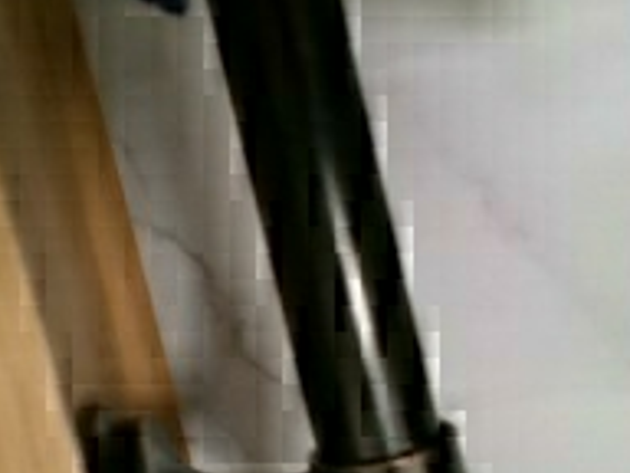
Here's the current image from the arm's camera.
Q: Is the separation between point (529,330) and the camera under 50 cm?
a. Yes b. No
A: a. Yes
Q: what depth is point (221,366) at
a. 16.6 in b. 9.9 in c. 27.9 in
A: b. 9.9 in
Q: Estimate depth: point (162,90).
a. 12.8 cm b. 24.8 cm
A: b. 24.8 cm
